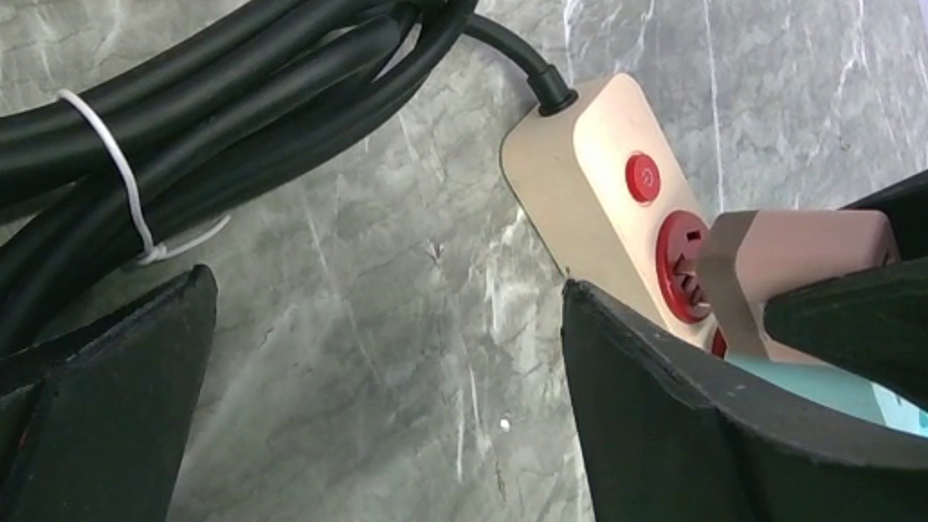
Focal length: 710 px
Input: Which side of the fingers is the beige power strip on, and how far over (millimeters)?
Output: Roughly 57 millimetres to the right for the beige power strip.
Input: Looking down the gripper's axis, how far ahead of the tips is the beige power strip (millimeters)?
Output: 57 millimetres in the pointing direction.
